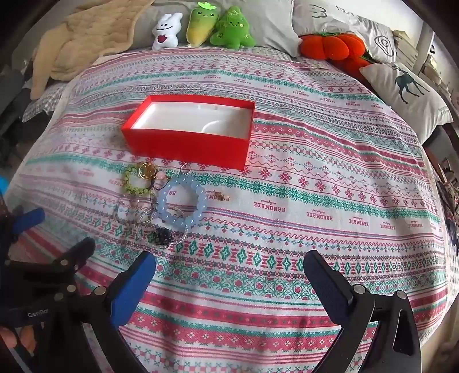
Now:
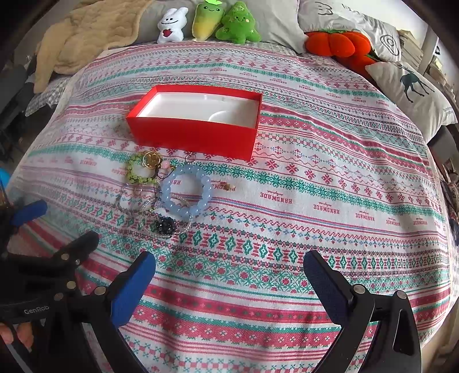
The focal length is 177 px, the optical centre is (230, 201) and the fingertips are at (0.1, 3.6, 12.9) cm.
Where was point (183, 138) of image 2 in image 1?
[178, 149]
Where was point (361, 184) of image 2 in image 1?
[354, 190]
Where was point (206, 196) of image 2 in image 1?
[201, 206]
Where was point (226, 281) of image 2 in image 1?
[222, 289]
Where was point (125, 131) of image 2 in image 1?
[121, 141]
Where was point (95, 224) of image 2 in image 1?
[94, 234]
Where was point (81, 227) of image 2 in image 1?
[80, 238]
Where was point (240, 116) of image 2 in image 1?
[233, 126]
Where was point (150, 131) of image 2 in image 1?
[145, 142]
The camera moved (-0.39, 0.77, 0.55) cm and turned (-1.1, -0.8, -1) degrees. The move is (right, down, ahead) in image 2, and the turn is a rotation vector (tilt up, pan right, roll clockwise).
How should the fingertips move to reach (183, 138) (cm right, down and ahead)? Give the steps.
Match in image 1: (178, 149)
Lens distortion: small
Corrected for the turn = (178, 149) rotated by (1.1, 0.8, 1) degrees = (181, 145)
Disparity in y = 145 - 138 = 7 px, too small to triangulate
Depth: about 21.8 cm
Right of the camera: about -6.1 cm
Down from the camera: about -8.4 cm
From the fingertips = (right, down, depth) - fingertips = (-6.1, -8.4, 21.8) - (0.1, 3.6, 12.9) = (-6.2, -12.0, 8.9) cm
Would the fingertips close on that exact spot? no
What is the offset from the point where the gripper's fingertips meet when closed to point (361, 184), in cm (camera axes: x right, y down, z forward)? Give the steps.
Match in image 1: (354, 190)
Lens distortion: too large to triangulate
Depth: about 22.9 cm
Right of the camera: about 21.2 cm
Down from the camera: about -2.8 cm
From the fingertips = (right, down, depth) - fingertips = (21.2, -2.8, 22.9) - (0.1, 3.6, 12.9) = (21.1, -6.4, 10.0) cm
Would the fingertips close on that exact spot? no
